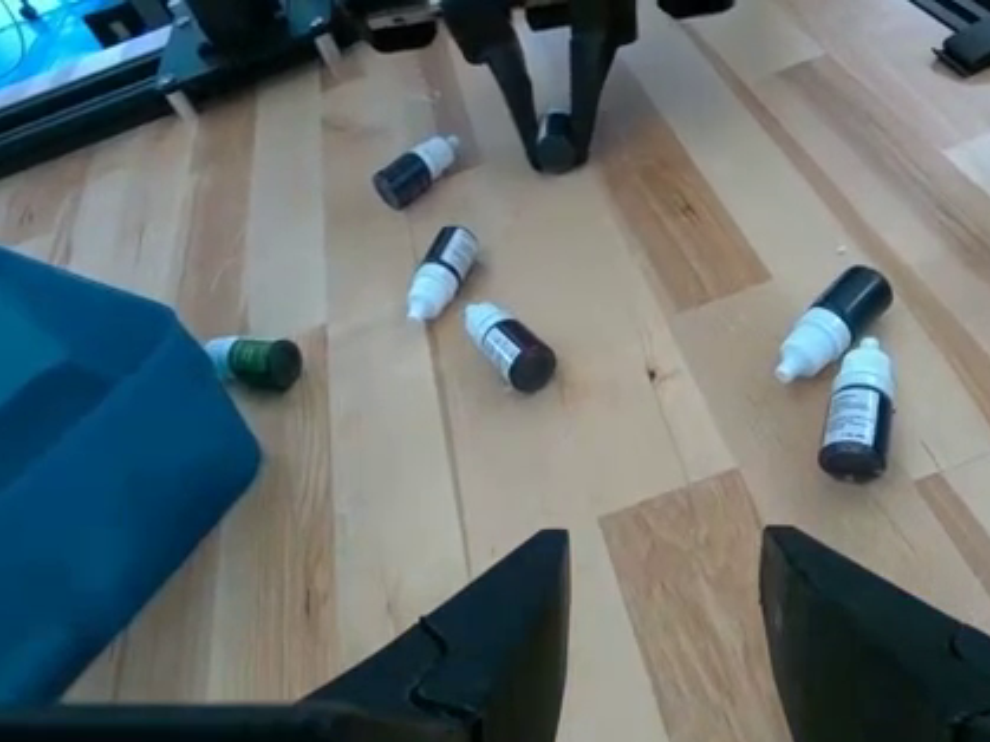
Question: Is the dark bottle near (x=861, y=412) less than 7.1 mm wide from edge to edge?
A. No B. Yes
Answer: A

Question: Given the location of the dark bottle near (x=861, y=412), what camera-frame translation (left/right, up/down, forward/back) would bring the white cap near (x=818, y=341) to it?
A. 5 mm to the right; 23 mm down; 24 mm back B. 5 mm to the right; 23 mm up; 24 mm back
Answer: A

